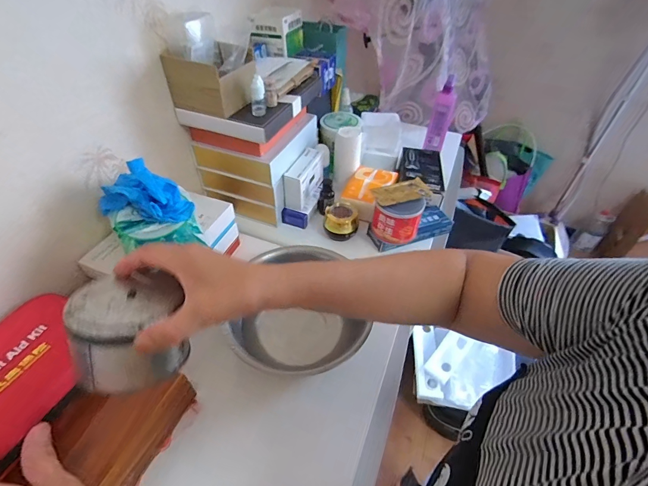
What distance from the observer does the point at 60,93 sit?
15.96 inches

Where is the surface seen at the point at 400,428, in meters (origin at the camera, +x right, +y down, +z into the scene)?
(0.298, 0.723, 1.352)

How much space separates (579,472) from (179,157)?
63.8 cm

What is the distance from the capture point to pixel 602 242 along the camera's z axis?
1.836m

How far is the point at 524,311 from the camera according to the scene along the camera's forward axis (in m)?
0.313

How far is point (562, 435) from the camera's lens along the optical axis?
237 mm

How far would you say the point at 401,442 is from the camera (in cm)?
132.4

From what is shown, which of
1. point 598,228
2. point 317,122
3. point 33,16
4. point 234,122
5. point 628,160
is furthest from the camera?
point 598,228

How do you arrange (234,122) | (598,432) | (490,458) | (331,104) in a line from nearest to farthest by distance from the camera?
(598,432)
(490,458)
(234,122)
(331,104)

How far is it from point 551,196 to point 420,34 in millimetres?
1333

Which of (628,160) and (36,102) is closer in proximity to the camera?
(36,102)

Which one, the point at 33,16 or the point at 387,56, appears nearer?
the point at 33,16

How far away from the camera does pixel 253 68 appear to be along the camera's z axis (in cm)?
56.0

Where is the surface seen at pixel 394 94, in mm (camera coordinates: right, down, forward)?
(180, -381, 885)

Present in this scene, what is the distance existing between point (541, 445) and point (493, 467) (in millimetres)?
45

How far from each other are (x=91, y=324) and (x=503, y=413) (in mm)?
342

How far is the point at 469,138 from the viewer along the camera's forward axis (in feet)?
5.179

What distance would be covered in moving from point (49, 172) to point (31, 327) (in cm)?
18.1

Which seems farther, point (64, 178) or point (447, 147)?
point (447, 147)

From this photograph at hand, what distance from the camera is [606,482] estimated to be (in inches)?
7.84

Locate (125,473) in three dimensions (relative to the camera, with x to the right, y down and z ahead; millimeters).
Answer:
(-211, 246, 370)

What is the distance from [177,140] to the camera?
0.597 meters

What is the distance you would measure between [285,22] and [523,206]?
1.563 meters
